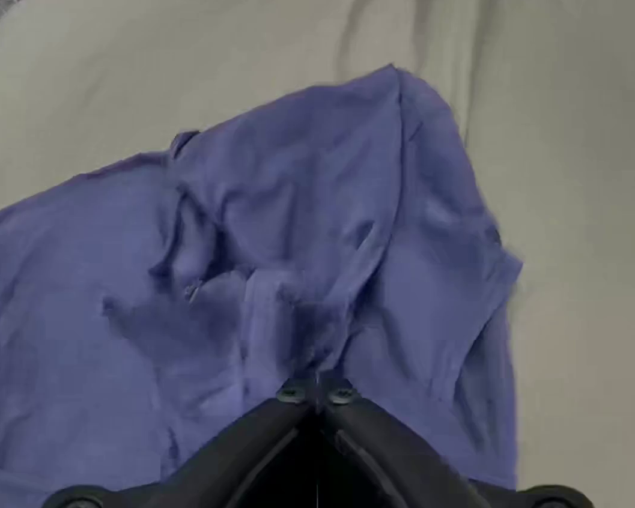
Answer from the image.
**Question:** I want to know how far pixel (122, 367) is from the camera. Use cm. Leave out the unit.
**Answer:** 20

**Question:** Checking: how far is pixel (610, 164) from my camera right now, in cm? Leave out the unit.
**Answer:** 18

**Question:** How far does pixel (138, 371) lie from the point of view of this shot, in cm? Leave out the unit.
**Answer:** 20

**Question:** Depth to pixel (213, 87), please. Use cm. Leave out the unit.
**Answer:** 27

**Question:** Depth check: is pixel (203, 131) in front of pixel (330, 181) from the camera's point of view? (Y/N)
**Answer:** N

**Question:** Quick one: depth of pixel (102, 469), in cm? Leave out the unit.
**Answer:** 18

